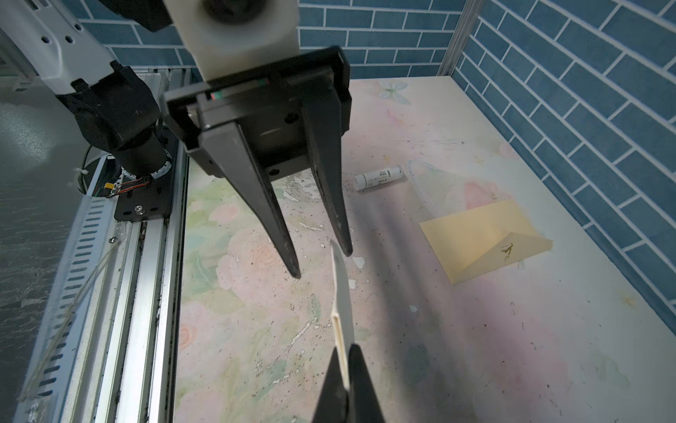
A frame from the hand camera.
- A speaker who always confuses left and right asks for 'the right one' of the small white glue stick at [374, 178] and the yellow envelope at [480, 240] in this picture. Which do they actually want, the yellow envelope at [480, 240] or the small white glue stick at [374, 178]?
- the small white glue stick
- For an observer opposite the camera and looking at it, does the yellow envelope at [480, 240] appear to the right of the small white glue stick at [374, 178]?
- no
